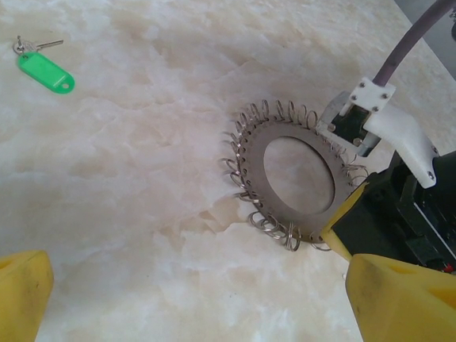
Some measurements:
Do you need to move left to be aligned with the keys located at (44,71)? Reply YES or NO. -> YES
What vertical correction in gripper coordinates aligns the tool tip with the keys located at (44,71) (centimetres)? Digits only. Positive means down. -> -2.1
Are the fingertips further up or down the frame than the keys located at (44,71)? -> down
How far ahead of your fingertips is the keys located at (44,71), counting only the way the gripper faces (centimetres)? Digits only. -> 19.0
